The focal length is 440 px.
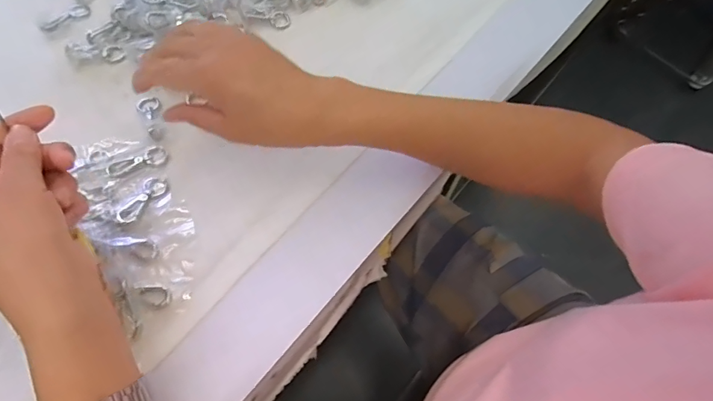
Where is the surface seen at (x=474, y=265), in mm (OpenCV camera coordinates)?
(146, 81, 551)

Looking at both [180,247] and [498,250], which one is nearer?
[180,247]

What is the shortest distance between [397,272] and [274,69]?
344 mm

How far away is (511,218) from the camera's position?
2.384 feet

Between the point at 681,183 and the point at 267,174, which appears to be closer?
the point at 681,183

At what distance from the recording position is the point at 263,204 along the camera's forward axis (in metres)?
0.43

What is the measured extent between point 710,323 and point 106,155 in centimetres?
48.3

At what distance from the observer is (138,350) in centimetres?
36.1

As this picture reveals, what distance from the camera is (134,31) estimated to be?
1.664 feet

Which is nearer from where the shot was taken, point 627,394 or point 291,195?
point 627,394

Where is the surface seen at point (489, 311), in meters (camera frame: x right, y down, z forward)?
(0.160, 0.134, 0.532)

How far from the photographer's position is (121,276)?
1.249 feet

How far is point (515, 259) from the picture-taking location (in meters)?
0.57

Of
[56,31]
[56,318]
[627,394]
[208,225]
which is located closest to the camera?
[627,394]

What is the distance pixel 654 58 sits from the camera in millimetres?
1507

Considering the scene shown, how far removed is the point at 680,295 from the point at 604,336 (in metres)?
0.05

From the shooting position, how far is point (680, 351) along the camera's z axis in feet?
0.71

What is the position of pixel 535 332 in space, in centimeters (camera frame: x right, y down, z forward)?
(13.9, 10.3, 34.4)

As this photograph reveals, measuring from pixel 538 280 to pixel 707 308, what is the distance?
13.64 inches

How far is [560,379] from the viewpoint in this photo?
0.899 ft

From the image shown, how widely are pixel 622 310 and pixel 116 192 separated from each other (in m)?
0.42

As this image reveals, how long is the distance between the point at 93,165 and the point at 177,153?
0.257 feet

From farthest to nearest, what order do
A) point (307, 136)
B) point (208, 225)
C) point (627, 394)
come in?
point (208, 225) → point (307, 136) → point (627, 394)
